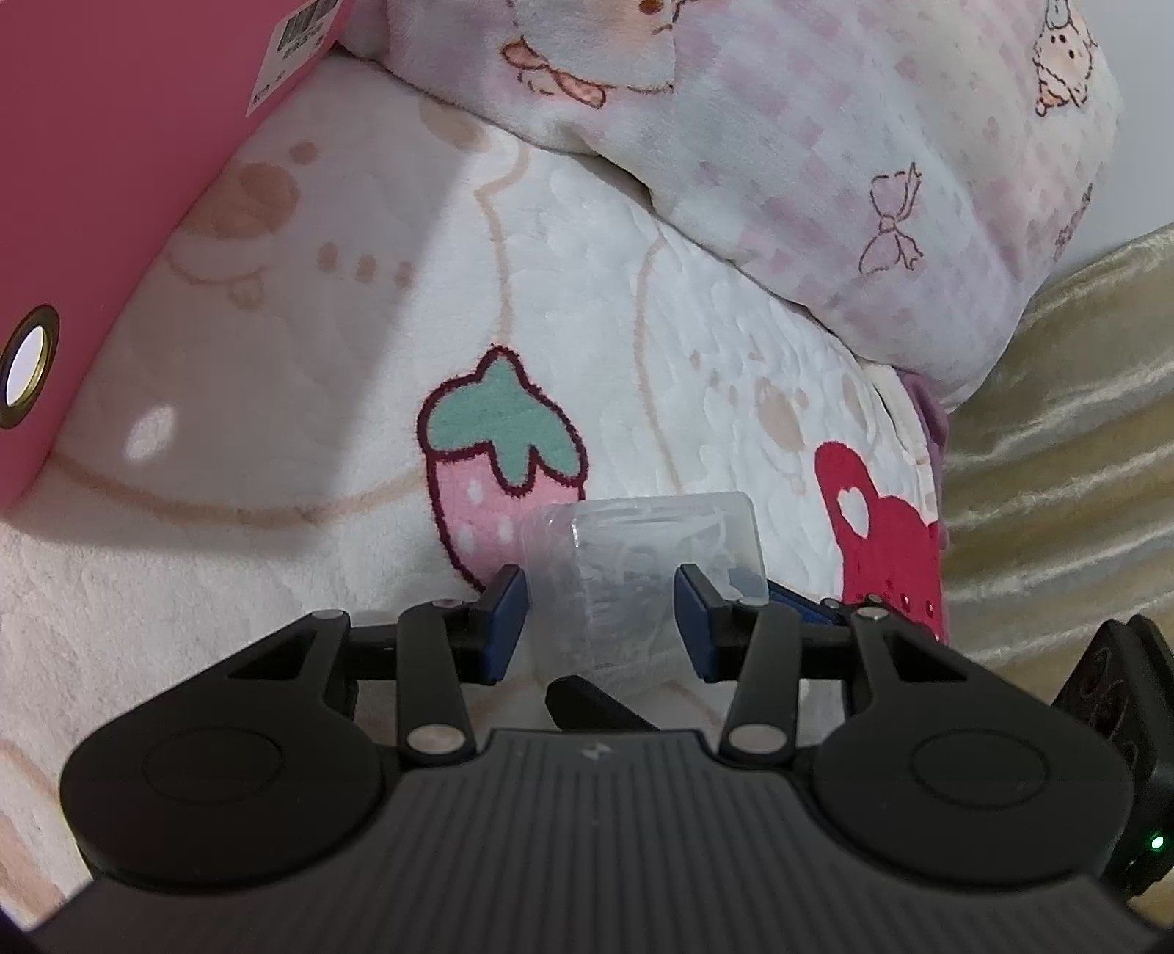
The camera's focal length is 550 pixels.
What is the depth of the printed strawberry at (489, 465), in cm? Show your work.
Real span ≈ 4.7 cm
Edges: (431, 391), (527, 513)
Apparent span = √((527 − 431)² + (513 − 391)²) = 155 px
Depth = focal length × real span / apparent span = 550 × 4.7 / 155 = 16.7 cm
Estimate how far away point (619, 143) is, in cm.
21.6
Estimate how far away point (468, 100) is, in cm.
19.3
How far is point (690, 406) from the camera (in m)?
0.23
